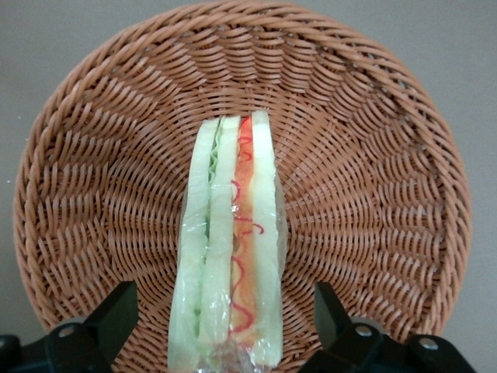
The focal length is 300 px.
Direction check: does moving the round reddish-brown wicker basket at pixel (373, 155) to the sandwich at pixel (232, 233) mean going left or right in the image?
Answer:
left
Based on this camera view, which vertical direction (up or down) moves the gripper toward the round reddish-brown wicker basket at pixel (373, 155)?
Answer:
up
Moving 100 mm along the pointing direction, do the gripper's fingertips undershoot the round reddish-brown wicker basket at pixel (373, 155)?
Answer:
no
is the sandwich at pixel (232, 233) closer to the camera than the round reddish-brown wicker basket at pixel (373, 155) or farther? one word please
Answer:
closer
